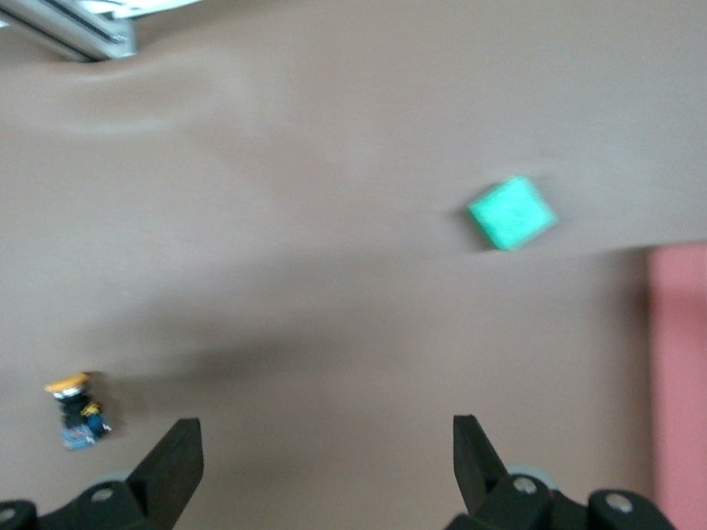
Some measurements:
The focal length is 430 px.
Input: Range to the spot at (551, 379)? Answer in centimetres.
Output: roughly 42 centimetres
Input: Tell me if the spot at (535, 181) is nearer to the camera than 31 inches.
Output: yep
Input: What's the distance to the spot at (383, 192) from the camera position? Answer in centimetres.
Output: roughly 43 centimetres
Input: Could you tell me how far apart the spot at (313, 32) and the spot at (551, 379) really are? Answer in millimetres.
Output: roughly 419 millimetres
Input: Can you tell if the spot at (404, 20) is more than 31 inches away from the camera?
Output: nope
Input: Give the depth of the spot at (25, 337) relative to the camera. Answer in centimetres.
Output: roughly 50 centimetres
